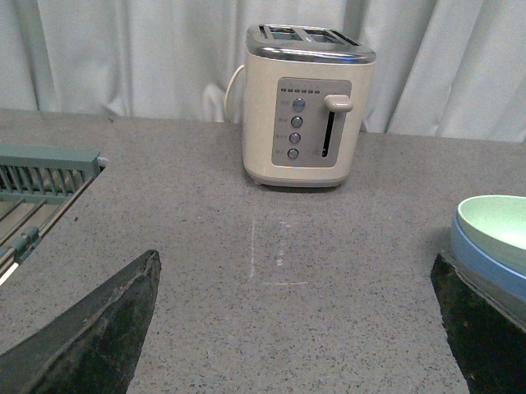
Measured from the fingertips, the toaster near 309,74 is 321 mm away.
In the gripper's forward direction, the gap from the tips to the green bowl near 491,221 measures 235 mm.
The sideways and vertical offset from the gripper's axis to the blue bowl near 501,278 is 196 mm to the right and 131 mm down.
To bring the tool in line with the green bowl near 491,221, nudge it right.
